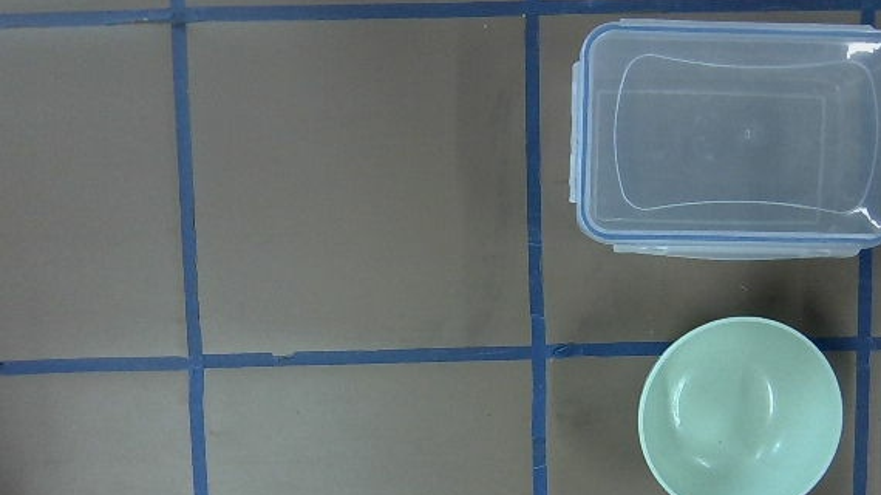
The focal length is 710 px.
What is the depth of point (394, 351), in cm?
51.3
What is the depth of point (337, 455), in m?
0.519
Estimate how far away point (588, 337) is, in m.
0.517
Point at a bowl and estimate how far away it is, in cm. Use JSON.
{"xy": [739, 404], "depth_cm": 52.0}
